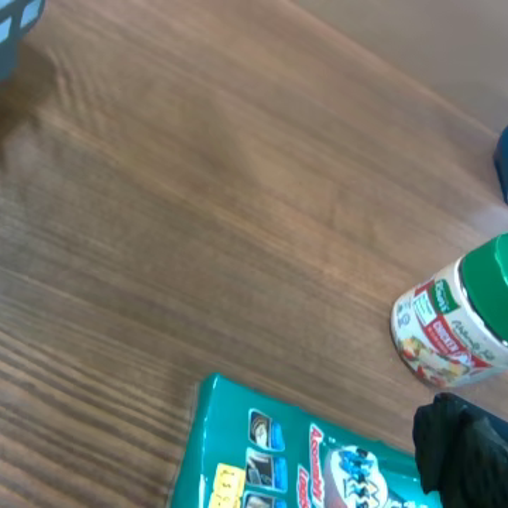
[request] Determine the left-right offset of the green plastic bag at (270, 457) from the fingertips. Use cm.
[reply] About 2.7 cm right, I think.
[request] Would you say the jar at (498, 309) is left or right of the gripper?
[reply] Right, judging by the image.
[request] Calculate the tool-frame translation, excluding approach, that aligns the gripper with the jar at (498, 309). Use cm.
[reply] Move 15.1 cm right and 5.8 cm down.
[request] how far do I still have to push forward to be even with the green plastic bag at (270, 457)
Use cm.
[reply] 6.9 cm forward.
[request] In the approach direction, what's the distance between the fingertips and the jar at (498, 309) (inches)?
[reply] It's 5.1 in.
